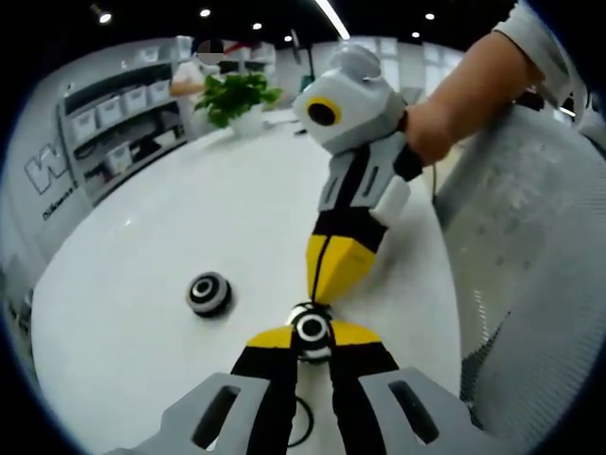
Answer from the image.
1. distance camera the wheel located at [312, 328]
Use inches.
4.7 in.
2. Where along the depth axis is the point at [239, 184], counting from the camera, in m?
0.352 m.
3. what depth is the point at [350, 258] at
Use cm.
12.2 cm.
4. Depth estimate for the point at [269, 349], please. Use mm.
83 mm.
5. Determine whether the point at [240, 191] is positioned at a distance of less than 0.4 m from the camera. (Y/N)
Y.
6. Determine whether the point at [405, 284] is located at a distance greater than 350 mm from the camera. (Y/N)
N.
